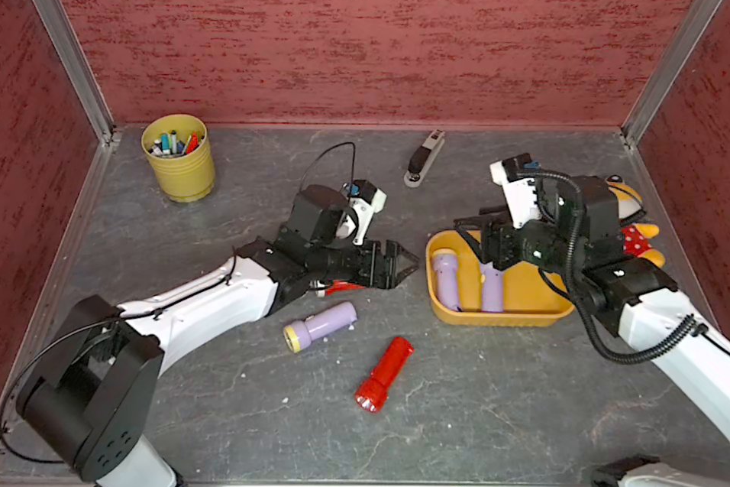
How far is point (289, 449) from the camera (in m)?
0.819
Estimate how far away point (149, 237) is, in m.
1.048
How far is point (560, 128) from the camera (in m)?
1.264
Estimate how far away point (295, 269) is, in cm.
65.0
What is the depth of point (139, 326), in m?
0.481
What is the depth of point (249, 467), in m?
0.802
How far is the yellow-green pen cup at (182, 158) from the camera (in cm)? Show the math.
Physical size: about 11.1 cm
Opposite edges: (155, 172), (209, 144)
Size in pixels = sqrt((209 - 155)^2 + (172 - 144)^2) = 61 px
Focal length: about 550 px
Distance = focal length * physical size / size in pixels = 550 * 11.1 / 61 = 100.1 cm
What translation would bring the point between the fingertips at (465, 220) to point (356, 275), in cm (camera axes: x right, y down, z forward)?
-16.1, 7.3, -4.8
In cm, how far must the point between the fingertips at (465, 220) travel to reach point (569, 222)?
21.1
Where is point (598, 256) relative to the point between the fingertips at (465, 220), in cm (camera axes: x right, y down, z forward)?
10.9, 2.7, -19.1
